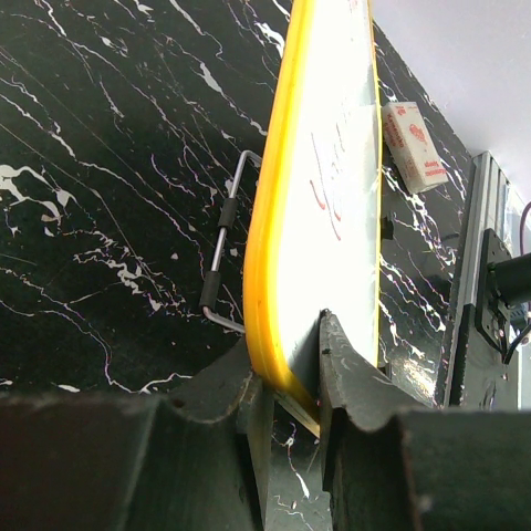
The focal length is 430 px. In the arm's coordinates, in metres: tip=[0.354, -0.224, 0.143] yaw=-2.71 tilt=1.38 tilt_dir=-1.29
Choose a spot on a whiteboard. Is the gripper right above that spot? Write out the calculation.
Whiteboard: pixel (312, 257)
Where the gripper would land: (140, 383)
Gap right in the picture ~ -0.012 m (measured parallel to the ground, though from here the point appears right of the landing spot)
Gap up in the picture ~ 0.012 m
Picture right, in the arm's axes = (cos(yaw), sin(yaw)) = (cos(-2.71), sin(-2.71)) = (-0.908, -0.418)
Picture up, in the arm's axes = (-sin(yaw), cos(yaw)) = (0.418, -0.908)
Move = gap right * picture right + gap up * picture up = -0.012 * (-0.908, -0.418) + 0.012 * (0.418, -0.908) = (0.016, -0.006) m
Target = tip + move = (0.354, -0.224) + (0.016, -0.006) = (0.370, -0.230) m
Distance to move = sqrt(0.016**2 + (-0.006)**2) = 0.017 m
Lined up (within 0.02 m)? 0.017 < 0.02, so yes
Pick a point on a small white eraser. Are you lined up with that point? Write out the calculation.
Small white eraser: pixel (405, 133)
Where the gripper would land: (140, 383)
Gap right in the picture ~ 0.263 m
Gap up in the picture ~ 0.336 m
Picture right, in the arm's axes = (cos(yaw), sin(yaw)) = (cos(-2.71), sin(-2.71)) = (-0.908, -0.418)
Picture up, in the arm's axes = (-sin(yaw), cos(yaw)) = (0.418, -0.908)
Move = gap right * picture right + gap up * picture up = 0.263 * (-0.908, -0.418) + 0.336 * (0.418, -0.908) = (-0.098, -0.415) m
Target = tip + move = (0.354, -0.224) + (-0.098, -0.415) = (0.256, -0.639) m
Distance to move = sqrt((-0.098)**2 + (-0.415)**2) = 0.426 m
Lined up (within 0.02 m)? 0.426 >= 0.02, so no
